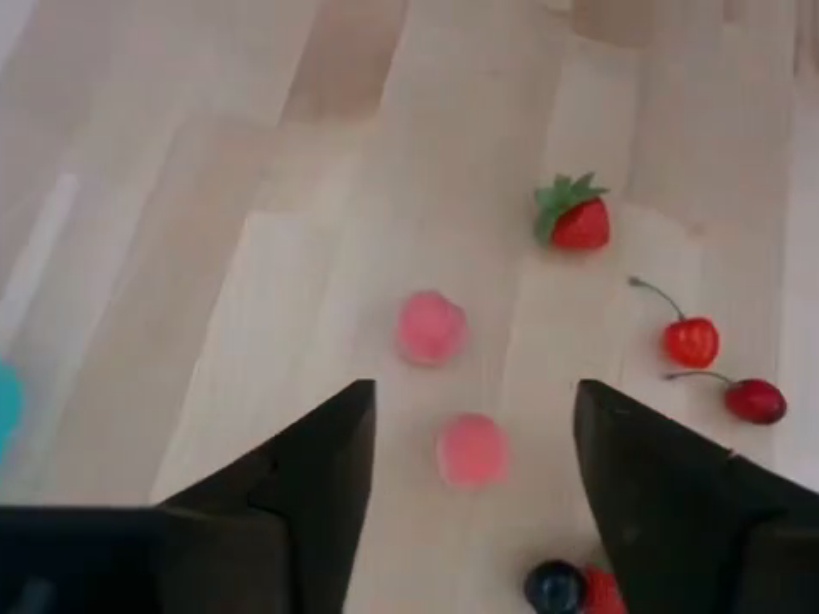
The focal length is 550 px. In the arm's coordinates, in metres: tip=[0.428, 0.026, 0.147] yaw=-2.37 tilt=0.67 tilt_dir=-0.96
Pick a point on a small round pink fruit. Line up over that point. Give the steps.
Small round pink fruit: at (432, 324)
Where the gripper would land: (399, 457)
Gap right in the picture ≈ 0.012 m
Gap up in the picture ≈ 0.055 m
Picture right, in the arm's axes = (cos(yaw), sin(yaw)) = (cos(-2.37), sin(-2.37)) = (-0.717, -0.697)
Picture up, in the arm's axes = (-sin(yaw), cos(yaw)) = (0.697, -0.717)
Move = gap right · picture right + gap up · picture up = 0.012 · (-0.717, -0.697) + 0.055 · (0.697, -0.717) = (0.030, -0.048) m
New position = tip + move = (0.428, 0.026) + (0.030, -0.048) = (0.458, -0.022) m
Length of the move = √(0.030² + (-0.048)²) = 0.057 m
Lined up before moving (within 0.02 m)? 0.057 ≥ 0.02, so no
